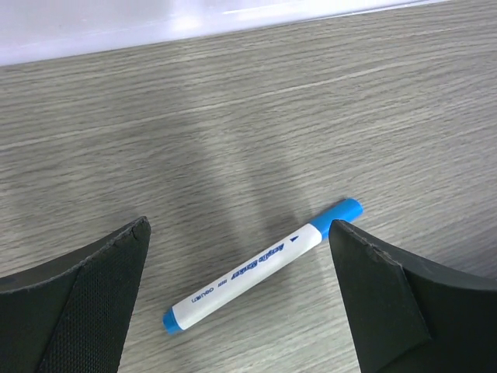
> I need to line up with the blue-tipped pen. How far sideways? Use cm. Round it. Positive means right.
1
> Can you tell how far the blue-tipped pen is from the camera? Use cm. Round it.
16
